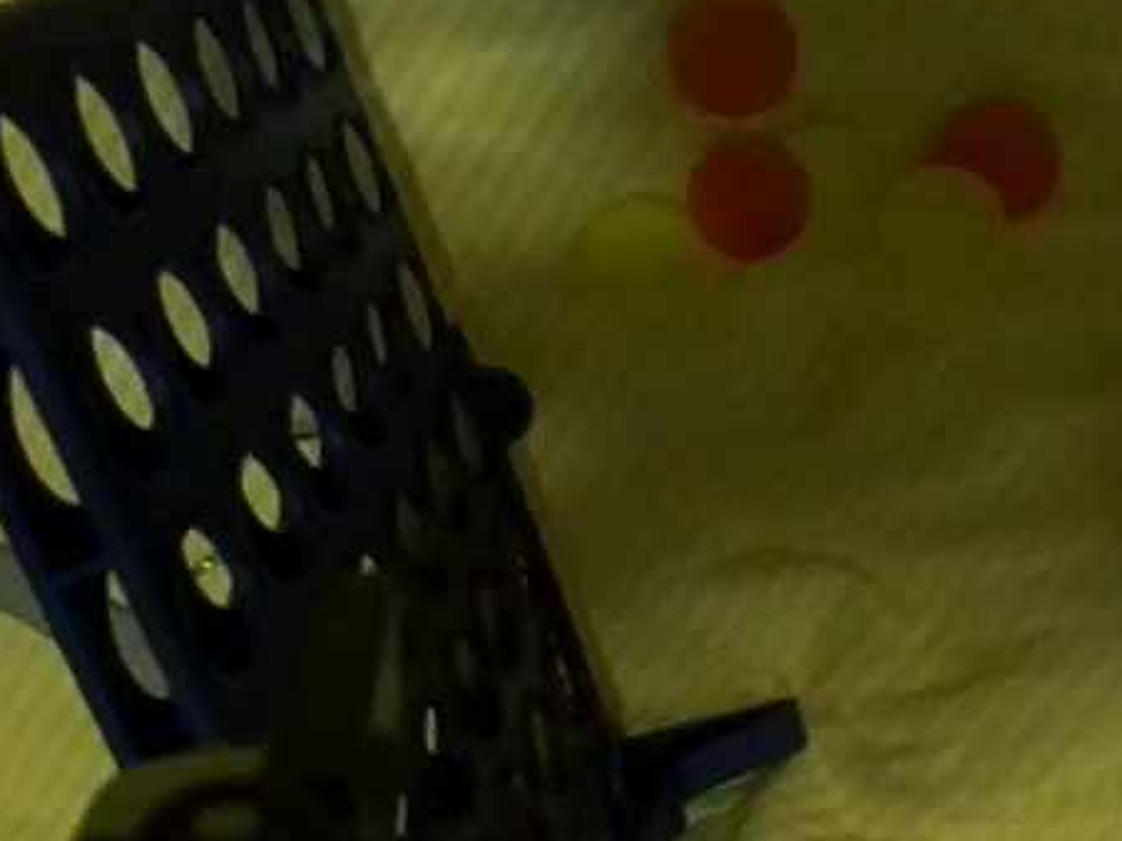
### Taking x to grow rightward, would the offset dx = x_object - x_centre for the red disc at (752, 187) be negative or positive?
positive

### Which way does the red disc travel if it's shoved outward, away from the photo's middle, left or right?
right

